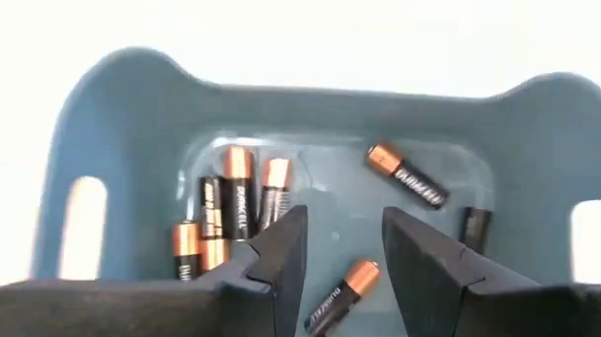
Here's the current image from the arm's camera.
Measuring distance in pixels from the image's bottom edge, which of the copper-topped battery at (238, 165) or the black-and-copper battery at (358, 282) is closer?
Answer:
The black-and-copper battery.
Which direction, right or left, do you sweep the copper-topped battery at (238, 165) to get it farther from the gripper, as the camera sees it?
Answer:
Left.
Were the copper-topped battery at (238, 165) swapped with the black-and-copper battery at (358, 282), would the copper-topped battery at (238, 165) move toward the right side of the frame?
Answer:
Yes.
